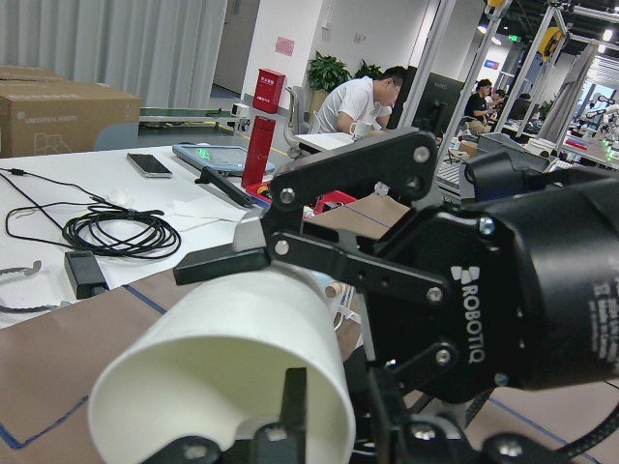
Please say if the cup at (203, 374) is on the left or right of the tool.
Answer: left
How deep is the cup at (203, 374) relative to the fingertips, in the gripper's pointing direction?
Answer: about 19 mm
